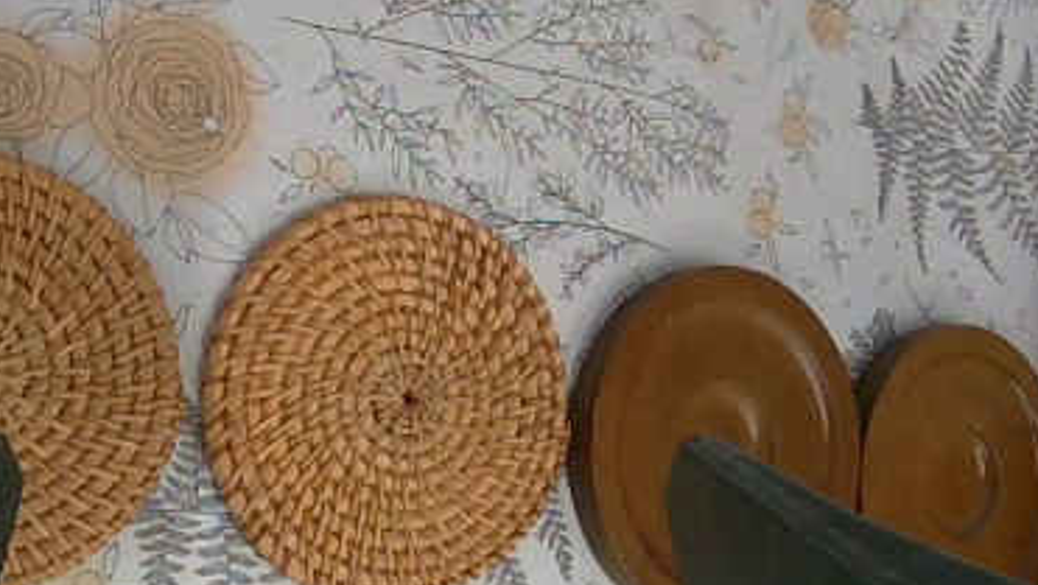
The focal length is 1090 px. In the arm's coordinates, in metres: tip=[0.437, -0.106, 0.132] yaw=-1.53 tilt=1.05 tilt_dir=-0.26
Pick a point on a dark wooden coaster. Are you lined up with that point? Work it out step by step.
Dark wooden coaster: at (963, 468)
Spot straight below the gripper: (118, 448)
Error right in the picture ~ 0.298 m
Error up in the picture ~ -0.009 m
Picture right, in the arm's axes = (cos(yaw), sin(yaw)) = (cos(-1.53), sin(-1.53)) = (0.041, -0.999)
Picture up, in the arm's axes = (-sin(yaw), cos(yaw)) = (0.999, 0.041)
Move = error right * picture right + error up * picture up = 0.298 * (0.041, -0.999) + (-0.009) * (0.999, 0.041) = (0.003, -0.298) m
Target = tip + move = (0.437, -0.106) + (0.003, -0.298) = (0.440, -0.404) m
Distance to move = sqrt(0.003**2 + (-0.298)**2) = 0.298 m
Lined up (within 0.02 m)? 0.298 >= 0.02, so no
